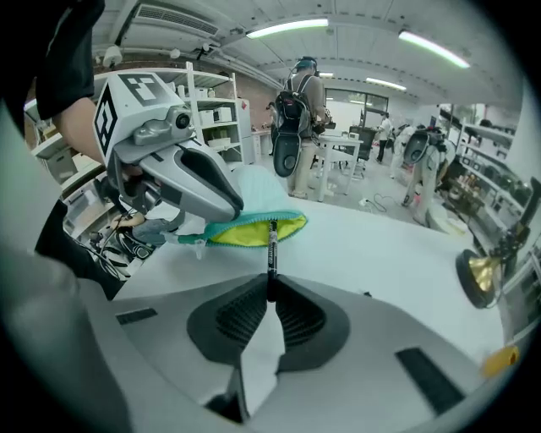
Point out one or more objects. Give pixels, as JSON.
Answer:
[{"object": "black pen", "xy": [271, 248]}]

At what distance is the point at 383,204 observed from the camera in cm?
152.9

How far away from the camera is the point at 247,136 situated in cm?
264.8

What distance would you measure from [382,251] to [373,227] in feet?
0.190

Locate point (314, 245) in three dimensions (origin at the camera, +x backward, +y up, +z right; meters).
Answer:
(-0.186, -0.047, 0.064)

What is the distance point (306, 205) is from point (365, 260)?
0.152m

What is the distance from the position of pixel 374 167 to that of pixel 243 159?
350.9cm

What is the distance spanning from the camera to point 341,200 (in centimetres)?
165.4

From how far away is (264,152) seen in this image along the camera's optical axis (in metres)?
3.779

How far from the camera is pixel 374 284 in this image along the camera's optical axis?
4.98 inches

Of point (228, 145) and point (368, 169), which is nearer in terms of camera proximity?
point (228, 145)

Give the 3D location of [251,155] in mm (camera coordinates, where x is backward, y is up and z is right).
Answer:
(-3041, 1496, -525)

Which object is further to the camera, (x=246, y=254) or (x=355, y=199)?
(x=355, y=199)

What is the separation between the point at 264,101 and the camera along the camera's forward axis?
3.585 meters

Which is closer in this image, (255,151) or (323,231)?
(323,231)

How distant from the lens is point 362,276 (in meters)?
0.138

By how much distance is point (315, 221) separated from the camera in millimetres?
229

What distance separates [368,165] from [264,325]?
4.237m
